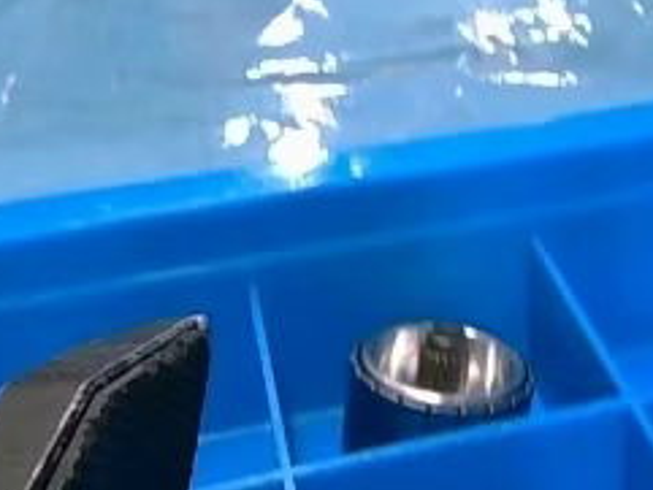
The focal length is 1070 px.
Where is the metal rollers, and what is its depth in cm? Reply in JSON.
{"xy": [434, 369], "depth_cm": 18.7}
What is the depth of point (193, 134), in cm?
33.9
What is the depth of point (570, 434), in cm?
16.9
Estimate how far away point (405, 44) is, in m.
0.392
